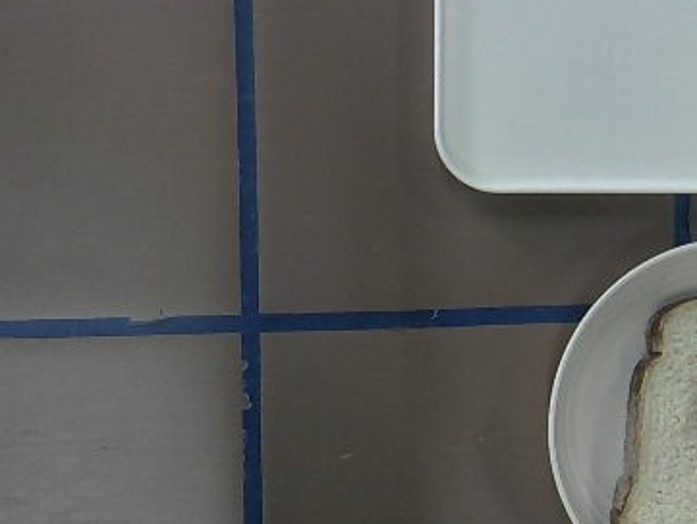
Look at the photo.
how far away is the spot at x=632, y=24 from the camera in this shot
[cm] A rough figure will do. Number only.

50

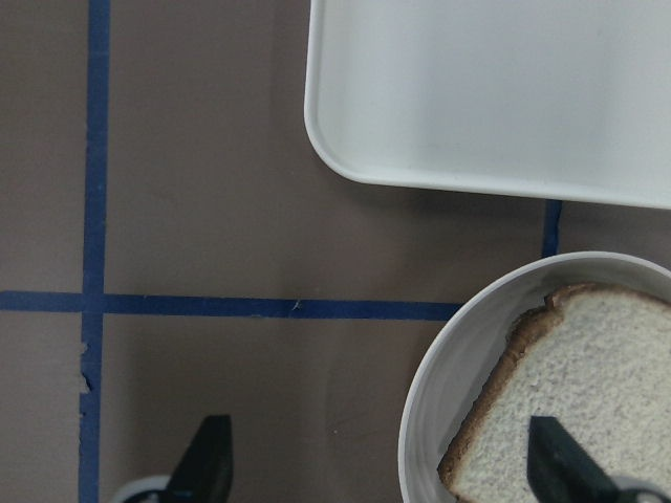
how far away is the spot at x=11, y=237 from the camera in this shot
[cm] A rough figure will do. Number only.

25

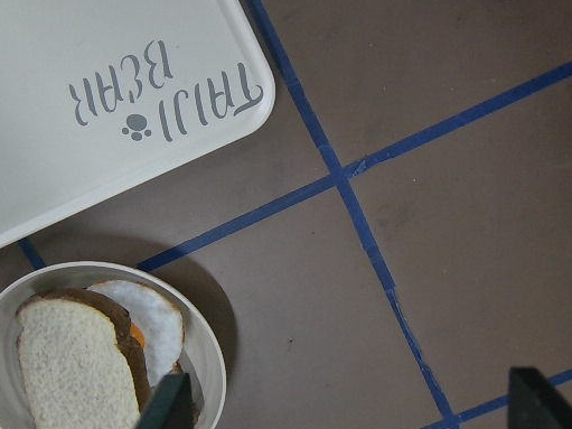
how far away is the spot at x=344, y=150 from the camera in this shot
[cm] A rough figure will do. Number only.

39

